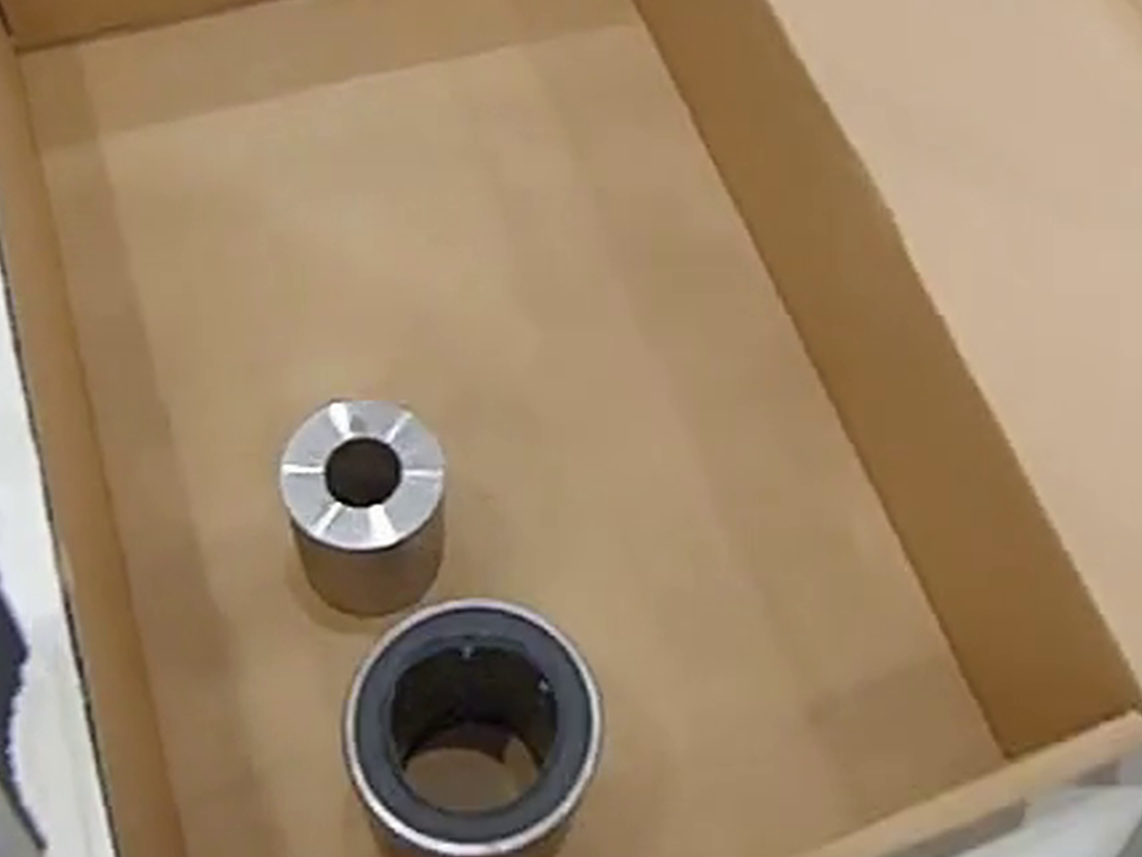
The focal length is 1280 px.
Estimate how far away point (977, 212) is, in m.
0.344
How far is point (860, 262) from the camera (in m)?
0.343
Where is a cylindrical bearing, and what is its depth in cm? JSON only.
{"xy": [473, 708], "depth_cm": 28.8}
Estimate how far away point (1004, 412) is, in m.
0.304
